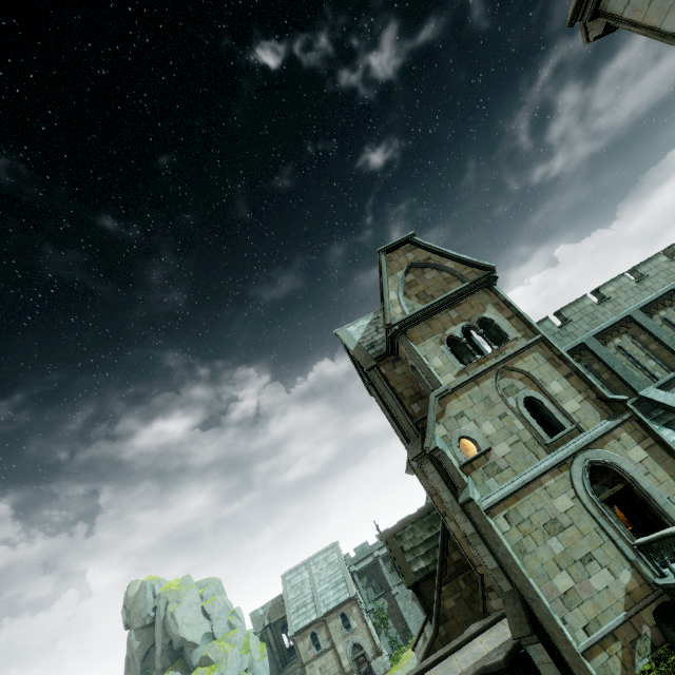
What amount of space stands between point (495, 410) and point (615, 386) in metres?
7.44

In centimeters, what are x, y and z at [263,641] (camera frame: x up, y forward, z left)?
(-3863, 4284, 944)

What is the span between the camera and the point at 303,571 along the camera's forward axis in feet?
148

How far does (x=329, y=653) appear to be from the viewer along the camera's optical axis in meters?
38.0

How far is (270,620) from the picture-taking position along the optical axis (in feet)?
144

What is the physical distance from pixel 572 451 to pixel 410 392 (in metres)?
7.39

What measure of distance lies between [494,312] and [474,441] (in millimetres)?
6685

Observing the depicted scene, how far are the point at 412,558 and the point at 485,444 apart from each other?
12.5 m

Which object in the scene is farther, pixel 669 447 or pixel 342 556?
pixel 342 556

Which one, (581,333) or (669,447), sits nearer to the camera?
(669,447)

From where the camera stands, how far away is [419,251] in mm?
19359

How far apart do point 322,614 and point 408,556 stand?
25814 mm

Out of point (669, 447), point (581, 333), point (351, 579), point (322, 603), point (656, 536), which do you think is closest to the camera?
point (656, 536)

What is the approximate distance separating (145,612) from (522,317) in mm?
59301

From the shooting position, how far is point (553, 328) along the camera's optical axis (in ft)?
61.5

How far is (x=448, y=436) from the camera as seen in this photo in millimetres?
14602

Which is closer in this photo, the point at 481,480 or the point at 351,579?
the point at 481,480

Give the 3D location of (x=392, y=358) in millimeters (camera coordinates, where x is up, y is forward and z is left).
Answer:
(-1181, 19375, -3179)

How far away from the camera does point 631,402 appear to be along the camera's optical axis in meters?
16.4

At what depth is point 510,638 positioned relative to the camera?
13133 millimetres

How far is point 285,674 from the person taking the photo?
3991cm

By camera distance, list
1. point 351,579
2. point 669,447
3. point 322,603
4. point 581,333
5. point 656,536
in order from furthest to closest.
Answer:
1. point 351,579
2. point 322,603
3. point 581,333
4. point 669,447
5. point 656,536

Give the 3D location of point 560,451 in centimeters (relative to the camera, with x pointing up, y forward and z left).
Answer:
(-461, 1359, -898)
